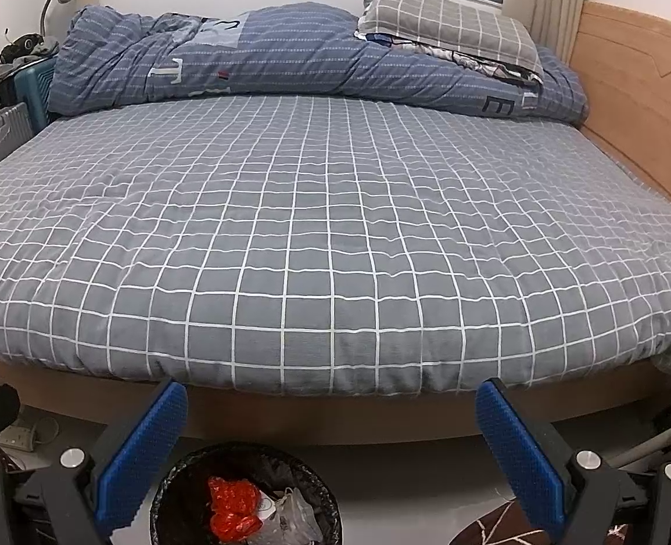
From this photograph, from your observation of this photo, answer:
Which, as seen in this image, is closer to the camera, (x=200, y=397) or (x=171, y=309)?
(x=171, y=309)

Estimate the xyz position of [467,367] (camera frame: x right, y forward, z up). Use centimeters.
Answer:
(14.2, 35.7, -10.1)

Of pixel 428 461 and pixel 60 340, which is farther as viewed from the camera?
pixel 428 461

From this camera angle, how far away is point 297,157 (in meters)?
0.649

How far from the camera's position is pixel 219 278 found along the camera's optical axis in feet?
1.242

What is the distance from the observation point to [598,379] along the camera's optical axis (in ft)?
1.463

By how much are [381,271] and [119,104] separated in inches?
45.27

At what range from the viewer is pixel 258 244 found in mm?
433

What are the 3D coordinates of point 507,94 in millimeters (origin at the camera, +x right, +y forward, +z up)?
(584, 1012, 613)

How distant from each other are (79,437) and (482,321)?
36.95 inches

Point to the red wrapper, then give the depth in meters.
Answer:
[233, 508], 0.466 meters

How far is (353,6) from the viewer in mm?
1148

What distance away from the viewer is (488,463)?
0.712 metres

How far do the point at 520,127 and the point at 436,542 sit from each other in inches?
48.64

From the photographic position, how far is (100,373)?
1.092 ft

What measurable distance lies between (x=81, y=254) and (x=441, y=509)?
82.2 centimetres

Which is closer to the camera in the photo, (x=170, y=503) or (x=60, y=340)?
(x=60, y=340)

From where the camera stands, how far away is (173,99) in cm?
102.5
